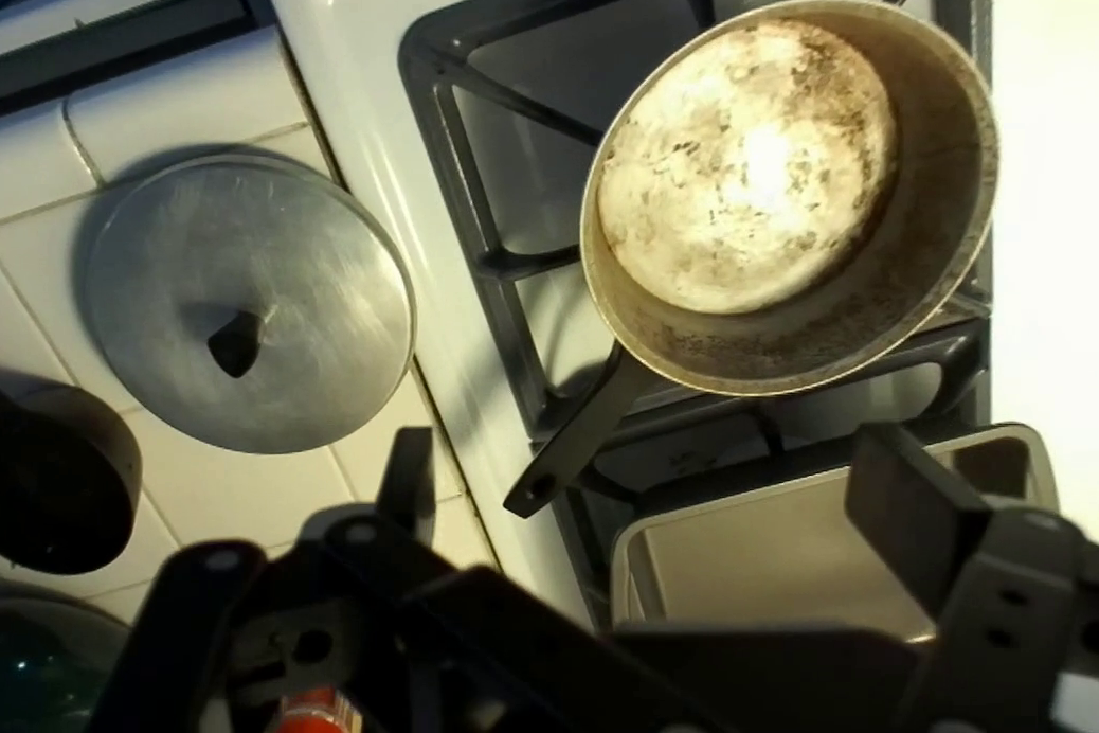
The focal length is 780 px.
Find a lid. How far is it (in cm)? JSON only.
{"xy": [283, 256], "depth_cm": 36.0}
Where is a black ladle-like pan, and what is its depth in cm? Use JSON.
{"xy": [40, 488], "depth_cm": 40.6}
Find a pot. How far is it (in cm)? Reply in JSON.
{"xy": [760, 171], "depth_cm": 35.0}
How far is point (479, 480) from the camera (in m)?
0.461
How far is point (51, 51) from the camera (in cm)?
39.3
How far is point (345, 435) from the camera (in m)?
0.409
